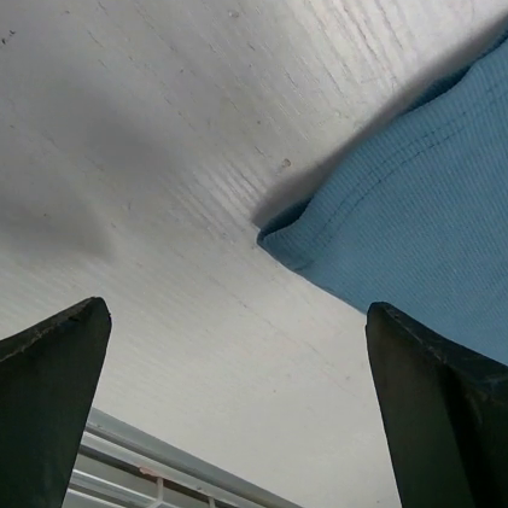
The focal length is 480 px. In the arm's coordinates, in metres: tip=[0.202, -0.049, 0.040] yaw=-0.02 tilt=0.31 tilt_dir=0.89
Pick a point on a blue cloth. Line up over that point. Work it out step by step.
Blue cloth: pixel (490, 215)
Where the gripper would land: (221, 255)
Error right in the picture ≈ 0.103 m
Error up in the picture ≈ 0.007 m
Picture right, in the arm's axes = (cos(yaw), sin(yaw)) = (cos(-0.02), sin(-0.02)) = (1.000, -0.020)
Picture up, in the arm's axes = (-sin(yaw), cos(yaw)) = (0.020, 1.000)
Move = error right · picture right + error up · picture up = 0.103 · (1.000, -0.020) + 0.007 · (0.020, 1.000) = (0.103, 0.005) m
Target = tip + move = (0.202, -0.049) + (0.103, 0.005) = (0.305, -0.044) m
Distance to move = √(0.103² + 0.005²) = 0.103 m
Lined up to begin with (within 0.02 m)? 0.103 ≥ 0.02, so no
